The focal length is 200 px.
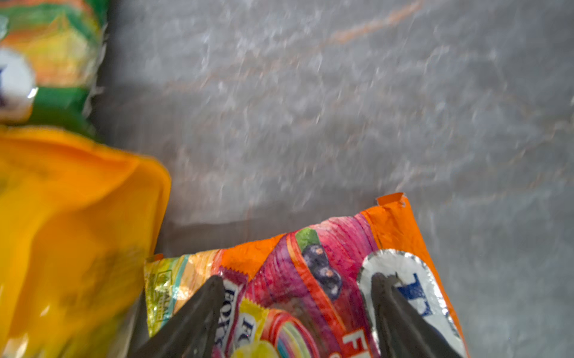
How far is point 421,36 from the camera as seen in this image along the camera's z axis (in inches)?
4.64

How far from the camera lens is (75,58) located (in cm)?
11.2

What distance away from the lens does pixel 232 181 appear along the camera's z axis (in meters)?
0.122

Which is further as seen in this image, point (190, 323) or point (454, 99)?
point (454, 99)

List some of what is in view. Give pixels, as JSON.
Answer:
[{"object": "orange-pink fruit packet", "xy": [326, 248]}]

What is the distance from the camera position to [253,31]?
12.7cm

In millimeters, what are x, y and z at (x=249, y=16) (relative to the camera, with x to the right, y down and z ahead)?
(-29, -92, 128)

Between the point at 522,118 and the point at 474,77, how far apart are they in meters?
0.032

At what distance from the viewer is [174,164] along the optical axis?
0.126 m

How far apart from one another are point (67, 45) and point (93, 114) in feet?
0.125

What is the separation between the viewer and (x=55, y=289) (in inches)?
2.76

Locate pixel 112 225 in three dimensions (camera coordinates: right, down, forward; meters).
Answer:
(-0.080, 0.022, 0.089)

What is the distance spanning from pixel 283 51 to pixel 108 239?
0.127 m

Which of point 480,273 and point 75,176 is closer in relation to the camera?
point 75,176

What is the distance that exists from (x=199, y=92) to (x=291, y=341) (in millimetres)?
133

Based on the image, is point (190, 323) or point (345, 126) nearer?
point (190, 323)

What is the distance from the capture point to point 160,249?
0.402 feet

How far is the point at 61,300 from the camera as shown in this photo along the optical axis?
0.235 feet
